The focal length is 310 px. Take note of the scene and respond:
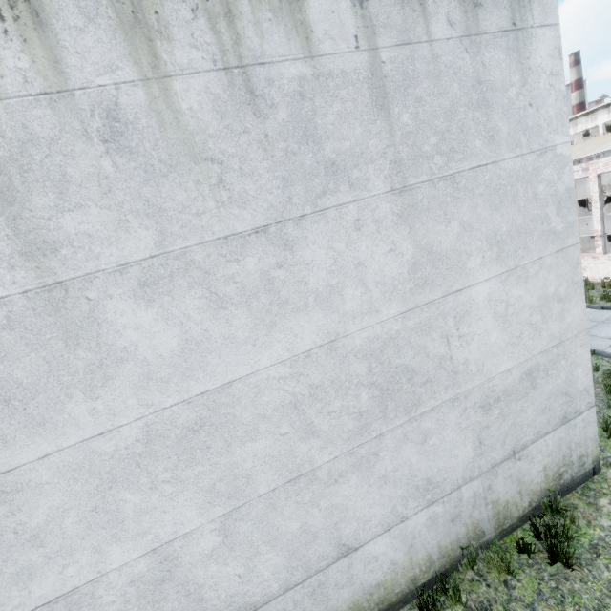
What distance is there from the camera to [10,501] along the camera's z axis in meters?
2.62

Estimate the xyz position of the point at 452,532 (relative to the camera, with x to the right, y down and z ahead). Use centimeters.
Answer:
(205, 317, 427)

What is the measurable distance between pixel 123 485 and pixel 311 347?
221 cm

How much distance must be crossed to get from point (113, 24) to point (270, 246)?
6.97 ft

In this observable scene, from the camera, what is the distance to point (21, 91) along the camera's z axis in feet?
7.59

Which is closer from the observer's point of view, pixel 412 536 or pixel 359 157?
pixel 359 157

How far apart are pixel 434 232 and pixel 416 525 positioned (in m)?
3.80

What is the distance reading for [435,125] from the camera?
342 cm

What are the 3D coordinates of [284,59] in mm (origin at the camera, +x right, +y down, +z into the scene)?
(-192, -2298, 2855)

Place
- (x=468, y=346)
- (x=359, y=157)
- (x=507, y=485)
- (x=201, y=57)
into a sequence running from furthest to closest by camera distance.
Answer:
(x=507, y=485) → (x=468, y=346) → (x=359, y=157) → (x=201, y=57)

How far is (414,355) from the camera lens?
3711 millimetres

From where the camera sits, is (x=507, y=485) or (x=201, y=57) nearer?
(x=201, y=57)

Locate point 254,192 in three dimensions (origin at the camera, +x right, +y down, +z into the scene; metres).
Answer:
(-0.49, -1.08, 2.92)

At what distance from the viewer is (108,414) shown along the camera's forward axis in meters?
2.76

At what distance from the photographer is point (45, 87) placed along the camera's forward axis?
235 centimetres

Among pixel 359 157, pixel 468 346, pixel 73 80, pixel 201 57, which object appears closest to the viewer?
pixel 73 80

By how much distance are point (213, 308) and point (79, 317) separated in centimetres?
109

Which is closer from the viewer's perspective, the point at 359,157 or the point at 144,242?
the point at 144,242

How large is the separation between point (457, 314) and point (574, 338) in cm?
224

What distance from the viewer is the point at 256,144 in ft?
9.41

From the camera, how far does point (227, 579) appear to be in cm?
332

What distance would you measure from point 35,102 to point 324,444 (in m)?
4.04

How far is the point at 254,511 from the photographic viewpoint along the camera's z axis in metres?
3.32
